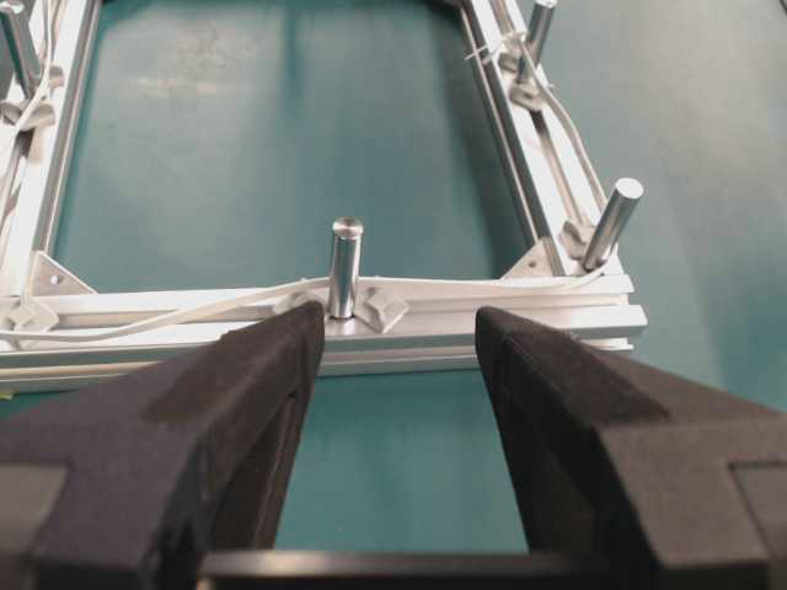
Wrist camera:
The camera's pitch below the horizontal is 50 deg.
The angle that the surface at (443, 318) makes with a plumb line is 79 deg.
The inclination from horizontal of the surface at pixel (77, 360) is 88 deg.
